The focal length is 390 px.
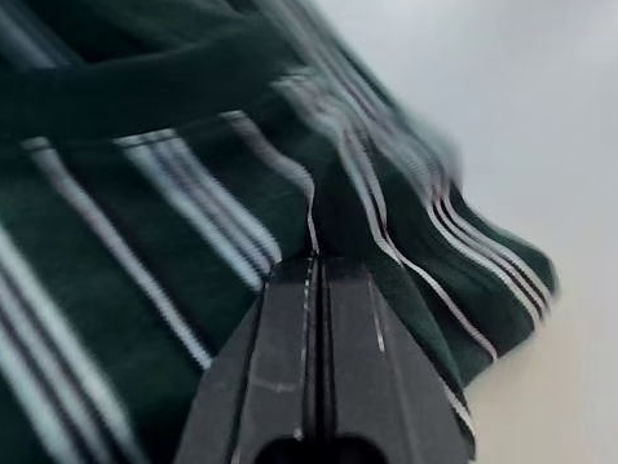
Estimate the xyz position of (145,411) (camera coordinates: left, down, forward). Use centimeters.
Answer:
(3.0, 3.3, 7.0)

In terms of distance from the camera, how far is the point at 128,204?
0.09 meters

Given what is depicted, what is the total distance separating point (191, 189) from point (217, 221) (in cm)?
1.1

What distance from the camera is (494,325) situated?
114mm

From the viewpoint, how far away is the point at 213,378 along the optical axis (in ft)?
0.20

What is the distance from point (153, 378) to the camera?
0.07 m

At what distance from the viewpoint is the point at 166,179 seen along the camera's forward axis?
0.10 metres

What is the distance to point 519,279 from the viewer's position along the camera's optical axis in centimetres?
12.1

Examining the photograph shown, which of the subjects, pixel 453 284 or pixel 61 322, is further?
pixel 453 284

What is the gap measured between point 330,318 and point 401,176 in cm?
7.1

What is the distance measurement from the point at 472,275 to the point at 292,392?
83 millimetres

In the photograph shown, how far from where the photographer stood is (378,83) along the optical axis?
0.13 meters

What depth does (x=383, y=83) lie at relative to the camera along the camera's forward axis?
0.438 feet

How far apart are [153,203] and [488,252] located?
0.10 m

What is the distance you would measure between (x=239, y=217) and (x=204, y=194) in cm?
1.1

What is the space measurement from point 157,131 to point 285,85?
41mm

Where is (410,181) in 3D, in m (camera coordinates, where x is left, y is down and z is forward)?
(-0.031, -0.016, 0.123)

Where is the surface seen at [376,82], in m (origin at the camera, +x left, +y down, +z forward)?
(-0.022, -0.049, 0.133)

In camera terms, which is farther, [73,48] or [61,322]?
[73,48]

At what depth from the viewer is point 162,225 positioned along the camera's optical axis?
92mm

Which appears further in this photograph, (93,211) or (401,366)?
(93,211)
